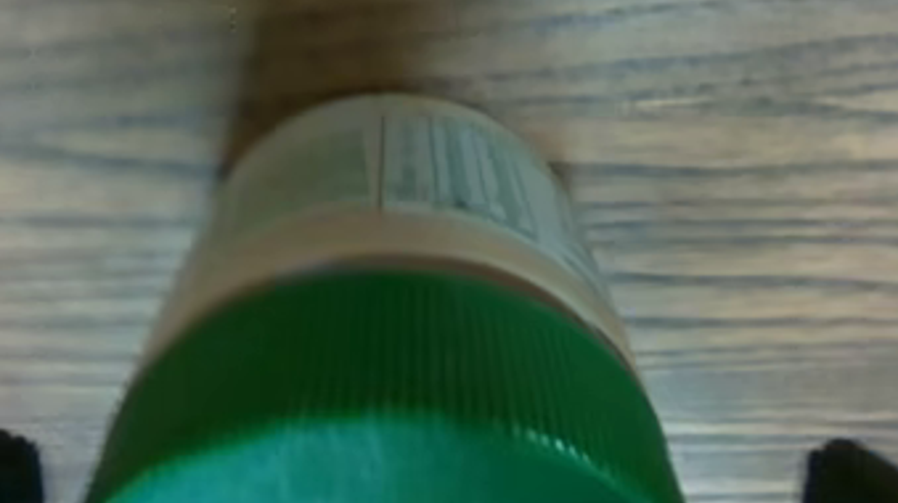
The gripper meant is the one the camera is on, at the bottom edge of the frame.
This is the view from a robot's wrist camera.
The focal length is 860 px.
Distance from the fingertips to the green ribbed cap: 3 cm.
